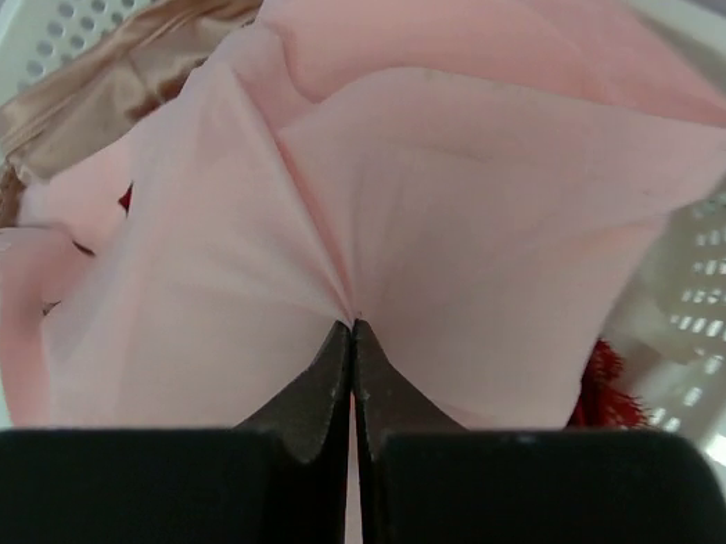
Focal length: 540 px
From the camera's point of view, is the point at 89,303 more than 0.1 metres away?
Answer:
yes
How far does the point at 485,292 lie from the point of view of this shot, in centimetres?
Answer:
15.7 centimetres
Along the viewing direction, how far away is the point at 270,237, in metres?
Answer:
0.162 metres
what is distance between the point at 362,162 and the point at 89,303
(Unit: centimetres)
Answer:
10.9 centimetres
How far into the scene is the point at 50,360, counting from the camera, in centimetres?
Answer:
19.3 centimetres
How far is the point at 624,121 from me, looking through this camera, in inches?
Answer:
6.1 inches
